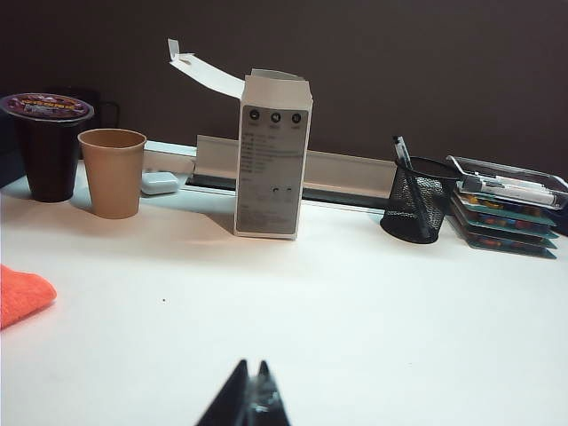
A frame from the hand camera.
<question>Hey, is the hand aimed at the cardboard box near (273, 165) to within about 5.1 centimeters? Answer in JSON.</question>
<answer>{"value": false}</answer>
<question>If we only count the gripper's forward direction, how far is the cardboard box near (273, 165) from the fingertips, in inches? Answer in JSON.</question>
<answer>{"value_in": 14.3}</answer>
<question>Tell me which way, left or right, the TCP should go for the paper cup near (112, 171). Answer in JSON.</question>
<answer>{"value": "left"}</answer>
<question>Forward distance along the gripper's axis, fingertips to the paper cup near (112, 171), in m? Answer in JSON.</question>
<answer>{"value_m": 0.356}</answer>
